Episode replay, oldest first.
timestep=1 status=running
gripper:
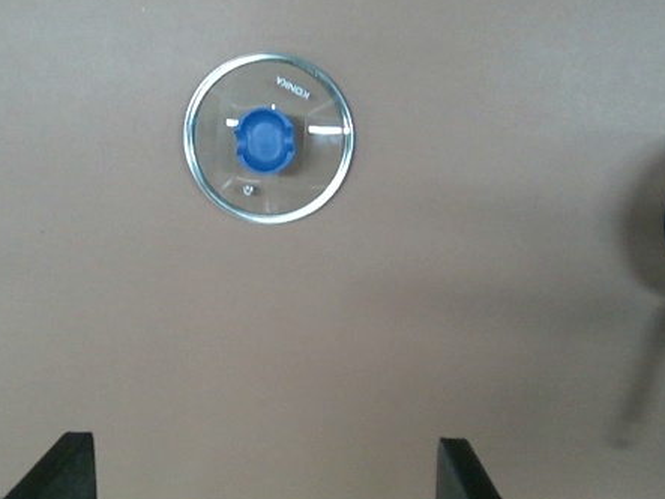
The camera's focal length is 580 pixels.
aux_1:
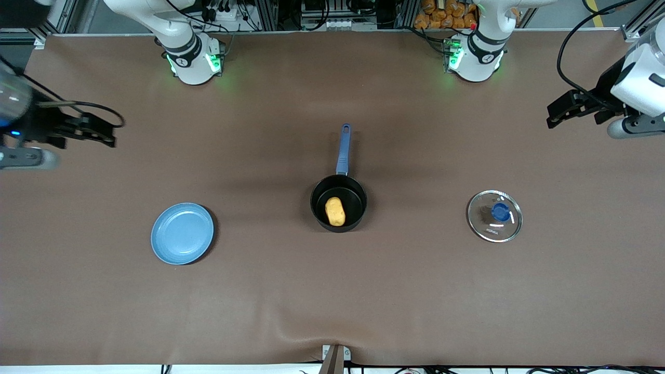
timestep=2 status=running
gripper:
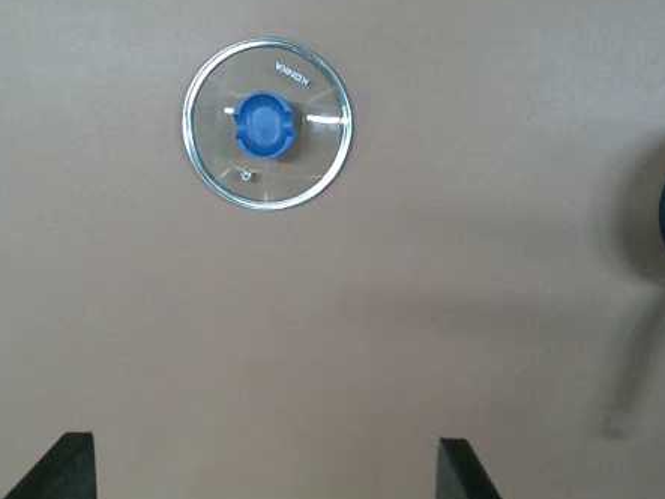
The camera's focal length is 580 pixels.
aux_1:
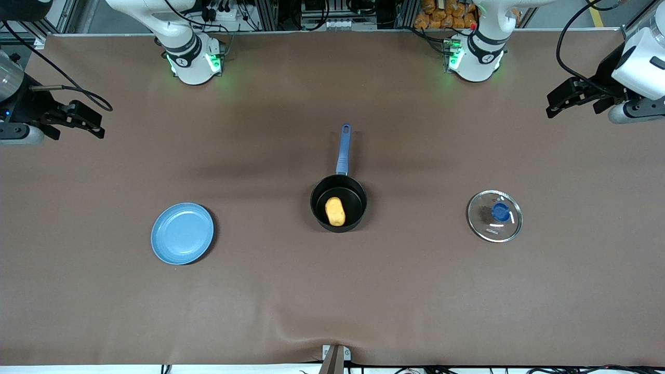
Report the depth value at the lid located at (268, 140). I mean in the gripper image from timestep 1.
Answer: ~54.1cm
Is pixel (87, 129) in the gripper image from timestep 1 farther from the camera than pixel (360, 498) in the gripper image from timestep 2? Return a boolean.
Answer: False
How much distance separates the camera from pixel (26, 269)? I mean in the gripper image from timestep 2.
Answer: ~61.7cm
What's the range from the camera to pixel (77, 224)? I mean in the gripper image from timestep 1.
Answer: ~60.7cm
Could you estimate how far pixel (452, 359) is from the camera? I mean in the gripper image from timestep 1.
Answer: ~65.1cm
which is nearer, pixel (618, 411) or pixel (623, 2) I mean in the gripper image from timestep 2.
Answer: Pixel (623, 2)
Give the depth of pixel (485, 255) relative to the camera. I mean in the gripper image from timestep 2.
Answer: ~63.2cm
